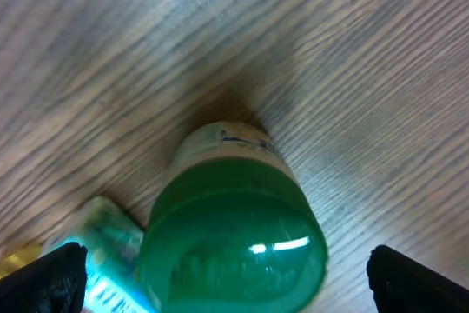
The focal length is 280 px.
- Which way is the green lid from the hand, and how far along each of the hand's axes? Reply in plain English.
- To get to the green lid: 0 mm to the left, 3 mm up and 1 mm forward.
